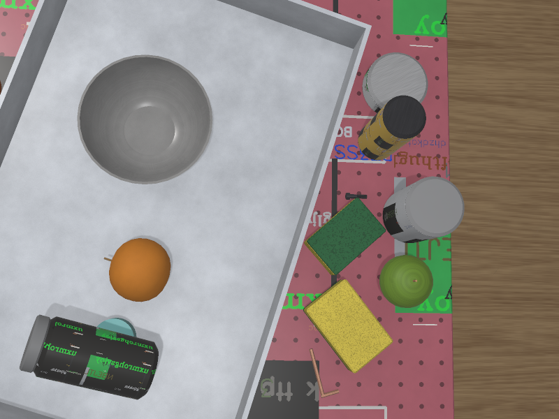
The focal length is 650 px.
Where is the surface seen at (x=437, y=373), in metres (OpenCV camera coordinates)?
(0.211, 0.219, 0.862)

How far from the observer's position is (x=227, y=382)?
2.714ft

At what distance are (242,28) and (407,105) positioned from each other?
0.270m

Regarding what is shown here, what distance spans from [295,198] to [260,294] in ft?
0.446

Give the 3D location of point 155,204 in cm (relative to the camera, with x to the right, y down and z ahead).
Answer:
(-16.3, -0.7, 84.6)

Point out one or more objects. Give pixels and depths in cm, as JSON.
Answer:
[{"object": "can", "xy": [423, 210], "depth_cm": 77.4}, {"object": "sponge", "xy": [344, 237], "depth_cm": 83.9}, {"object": "bowl", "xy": [144, 119], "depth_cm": 85.4}]

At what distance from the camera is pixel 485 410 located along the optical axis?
5.413 ft

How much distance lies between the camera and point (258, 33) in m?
0.891

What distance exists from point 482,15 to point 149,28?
1.212 m

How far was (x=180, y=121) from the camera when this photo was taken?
2.811 ft

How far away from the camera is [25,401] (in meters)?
0.797

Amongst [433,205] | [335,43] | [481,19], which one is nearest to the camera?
[433,205]

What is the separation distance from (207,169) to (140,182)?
10.6 cm

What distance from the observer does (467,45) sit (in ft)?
5.815

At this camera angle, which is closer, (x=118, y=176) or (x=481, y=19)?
(x=118, y=176)

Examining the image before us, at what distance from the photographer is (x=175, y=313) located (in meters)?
0.831

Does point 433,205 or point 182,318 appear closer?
point 433,205

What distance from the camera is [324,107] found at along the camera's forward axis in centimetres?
88.8
